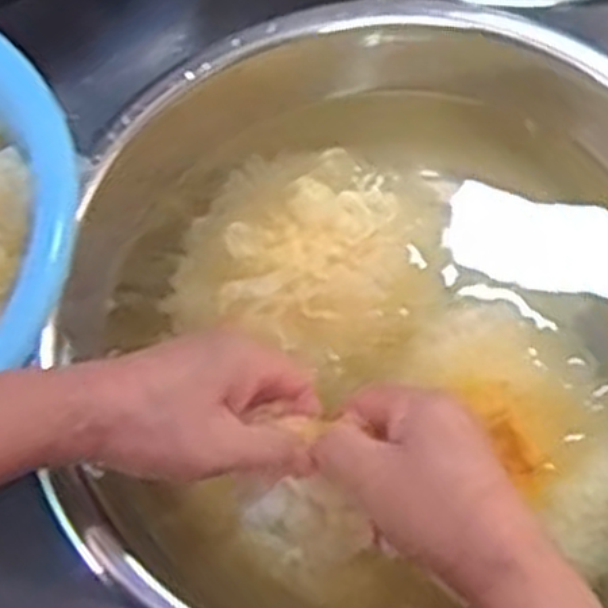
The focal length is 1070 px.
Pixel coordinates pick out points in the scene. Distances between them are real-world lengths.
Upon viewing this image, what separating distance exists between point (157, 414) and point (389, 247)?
0.667 feet

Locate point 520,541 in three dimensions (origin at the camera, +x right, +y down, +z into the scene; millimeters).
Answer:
(89, 97, 448)

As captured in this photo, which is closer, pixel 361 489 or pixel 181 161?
pixel 361 489

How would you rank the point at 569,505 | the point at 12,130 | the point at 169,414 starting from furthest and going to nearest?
1. the point at 12,130
2. the point at 569,505
3. the point at 169,414

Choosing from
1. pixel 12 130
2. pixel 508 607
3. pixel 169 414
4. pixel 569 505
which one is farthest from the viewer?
pixel 12 130

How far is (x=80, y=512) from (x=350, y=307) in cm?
18.3

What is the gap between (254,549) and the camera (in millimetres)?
606

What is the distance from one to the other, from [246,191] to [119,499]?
0.641 ft

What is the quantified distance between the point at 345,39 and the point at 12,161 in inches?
8.04

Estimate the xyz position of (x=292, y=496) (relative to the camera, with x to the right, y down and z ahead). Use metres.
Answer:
(-0.005, 0.089, 0.511)

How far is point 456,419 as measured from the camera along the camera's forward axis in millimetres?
483

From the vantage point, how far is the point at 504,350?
592mm

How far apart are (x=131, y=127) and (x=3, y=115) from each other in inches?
3.27

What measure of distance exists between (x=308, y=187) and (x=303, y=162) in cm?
2.8

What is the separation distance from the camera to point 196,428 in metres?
0.481

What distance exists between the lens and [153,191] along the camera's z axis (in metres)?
0.657

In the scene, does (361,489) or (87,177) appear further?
(87,177)

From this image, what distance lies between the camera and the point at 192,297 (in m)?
0.623

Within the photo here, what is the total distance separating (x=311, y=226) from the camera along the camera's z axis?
61.8cm

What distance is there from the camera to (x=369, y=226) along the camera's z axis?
0.624m

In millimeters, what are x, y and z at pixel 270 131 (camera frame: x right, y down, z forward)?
(-21, -109, 672)

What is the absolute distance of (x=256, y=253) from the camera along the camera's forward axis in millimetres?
613
